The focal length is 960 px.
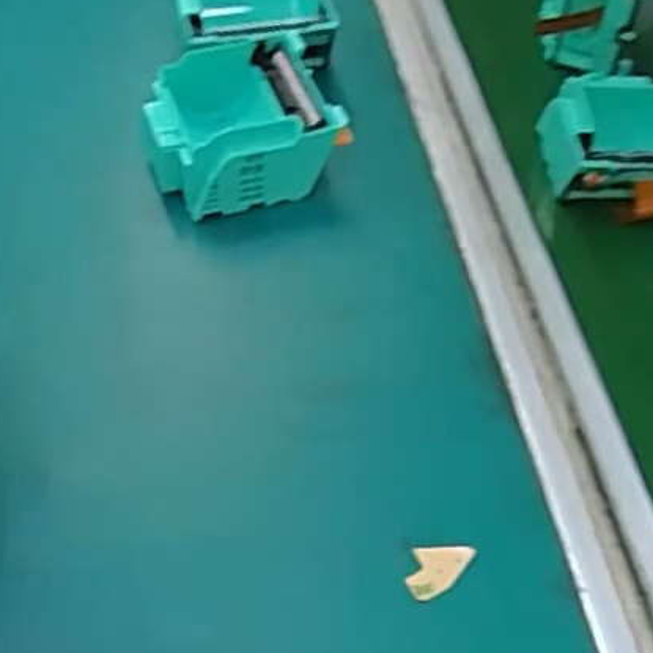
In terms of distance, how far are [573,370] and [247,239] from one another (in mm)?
155

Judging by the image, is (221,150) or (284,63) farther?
(284,63)

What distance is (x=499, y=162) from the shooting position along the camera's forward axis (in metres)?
0.455

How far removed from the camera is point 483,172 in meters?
0.455

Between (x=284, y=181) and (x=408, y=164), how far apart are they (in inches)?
2.78

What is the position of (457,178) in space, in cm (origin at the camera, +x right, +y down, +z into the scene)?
(6.3, -7.1, 45.8)

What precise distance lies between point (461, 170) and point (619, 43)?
125 mm

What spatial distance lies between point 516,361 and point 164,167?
0.587ft

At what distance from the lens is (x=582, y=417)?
0.367 m

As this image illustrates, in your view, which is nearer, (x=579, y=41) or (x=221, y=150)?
(x=221, y=150)

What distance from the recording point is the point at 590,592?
32.7 centimetres

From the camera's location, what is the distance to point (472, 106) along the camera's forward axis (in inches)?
18.91

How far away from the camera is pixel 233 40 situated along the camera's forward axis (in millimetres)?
461

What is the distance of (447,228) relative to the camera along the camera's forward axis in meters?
0.438

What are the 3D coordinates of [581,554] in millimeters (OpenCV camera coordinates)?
(90, 80, 334)

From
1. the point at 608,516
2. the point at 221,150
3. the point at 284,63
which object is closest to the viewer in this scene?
the point at 608,516

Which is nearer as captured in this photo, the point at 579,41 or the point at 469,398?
the point at 469,398

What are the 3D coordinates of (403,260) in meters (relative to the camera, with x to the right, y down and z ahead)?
(0.033, -0.029, 0.415)

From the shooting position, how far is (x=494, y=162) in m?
0.456

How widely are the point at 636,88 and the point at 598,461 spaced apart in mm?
212

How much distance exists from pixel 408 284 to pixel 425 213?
0.052 metres

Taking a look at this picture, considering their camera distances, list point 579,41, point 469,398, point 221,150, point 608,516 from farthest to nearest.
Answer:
point 579,41
point 221,150
point 469,398
point 608,516

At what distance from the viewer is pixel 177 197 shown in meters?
0.438
